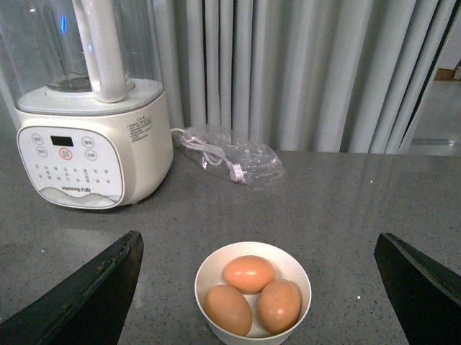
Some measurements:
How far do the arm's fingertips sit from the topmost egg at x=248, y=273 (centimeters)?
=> 22.4
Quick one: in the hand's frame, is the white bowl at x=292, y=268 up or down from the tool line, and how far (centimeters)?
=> down 17.7
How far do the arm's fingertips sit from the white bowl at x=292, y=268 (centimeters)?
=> 23.8
